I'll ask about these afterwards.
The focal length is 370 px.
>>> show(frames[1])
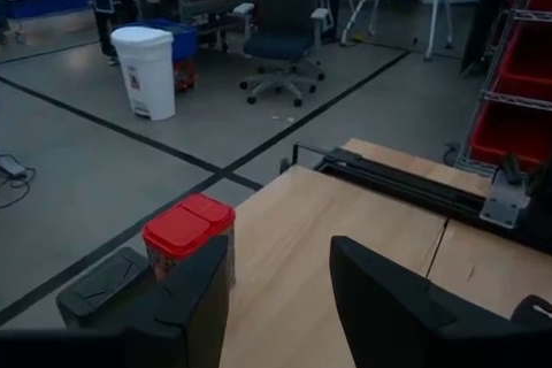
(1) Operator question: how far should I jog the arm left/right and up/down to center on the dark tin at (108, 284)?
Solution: Left: 0.096 m, then down: 0.076 m
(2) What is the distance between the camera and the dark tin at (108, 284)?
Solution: 0.228 m
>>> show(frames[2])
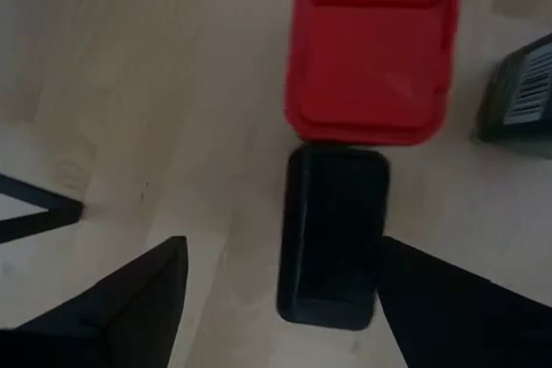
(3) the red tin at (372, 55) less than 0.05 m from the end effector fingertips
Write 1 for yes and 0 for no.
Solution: 0
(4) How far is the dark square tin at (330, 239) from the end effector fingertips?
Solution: 0.016 m
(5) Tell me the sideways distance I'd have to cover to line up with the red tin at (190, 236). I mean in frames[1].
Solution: Left: 0.051 m
